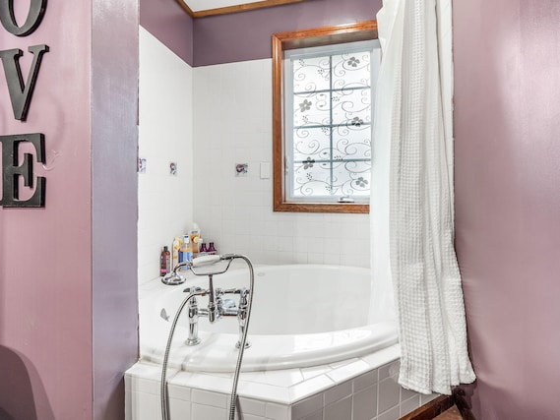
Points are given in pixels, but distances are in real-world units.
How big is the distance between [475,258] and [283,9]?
2.02 meters

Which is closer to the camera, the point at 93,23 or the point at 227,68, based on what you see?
the point at 93,23

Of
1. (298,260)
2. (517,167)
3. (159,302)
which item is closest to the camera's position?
(517,167)

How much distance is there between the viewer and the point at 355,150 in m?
2.22

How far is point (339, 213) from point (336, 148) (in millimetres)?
471

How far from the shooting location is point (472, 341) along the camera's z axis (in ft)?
3.43

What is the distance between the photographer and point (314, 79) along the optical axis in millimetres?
2279

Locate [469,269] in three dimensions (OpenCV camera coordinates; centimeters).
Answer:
(60, 19, 104)

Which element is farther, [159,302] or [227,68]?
[227,68]

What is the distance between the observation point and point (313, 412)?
833 millimetres

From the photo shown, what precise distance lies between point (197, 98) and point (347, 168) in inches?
47.9

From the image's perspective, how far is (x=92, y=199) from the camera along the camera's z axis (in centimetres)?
82

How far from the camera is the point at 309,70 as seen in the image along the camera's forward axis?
2.29 m

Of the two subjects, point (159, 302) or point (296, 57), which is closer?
point (159, 302)

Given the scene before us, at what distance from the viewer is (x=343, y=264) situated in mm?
2147

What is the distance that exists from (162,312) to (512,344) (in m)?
1.26

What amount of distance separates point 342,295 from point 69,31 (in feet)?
5.93

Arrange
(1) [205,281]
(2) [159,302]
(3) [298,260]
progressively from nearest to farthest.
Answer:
(2) [159,302] → (1) [205,281] → (3) [298,260]

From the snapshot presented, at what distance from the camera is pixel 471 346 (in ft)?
3.46

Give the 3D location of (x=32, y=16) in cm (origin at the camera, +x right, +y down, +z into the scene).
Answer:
(-67, -53, 85)

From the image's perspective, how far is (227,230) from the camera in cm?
231

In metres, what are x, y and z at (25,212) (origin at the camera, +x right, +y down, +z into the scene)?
(-0.72, 0.01, 0.87)

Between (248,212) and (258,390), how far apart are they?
151cm
